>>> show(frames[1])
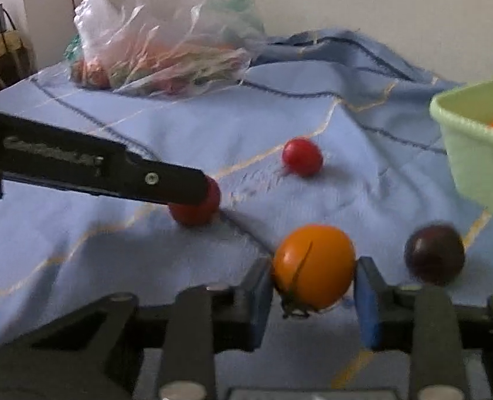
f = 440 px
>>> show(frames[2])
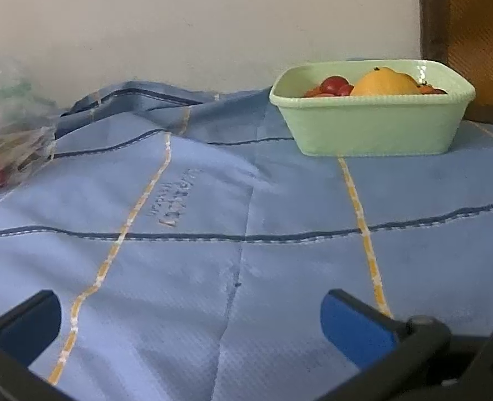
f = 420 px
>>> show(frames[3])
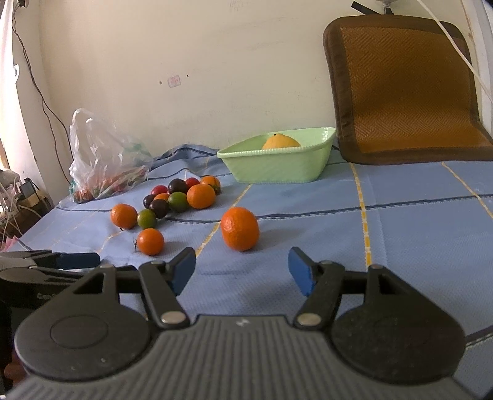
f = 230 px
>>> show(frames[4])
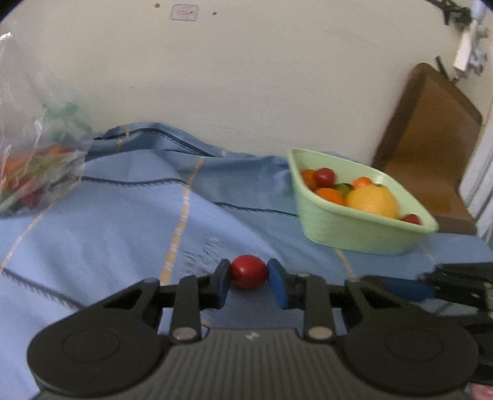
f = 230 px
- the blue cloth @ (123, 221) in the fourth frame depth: 19 cm
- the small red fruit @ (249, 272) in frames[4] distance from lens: 14 cm
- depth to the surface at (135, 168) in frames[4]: 25 cm
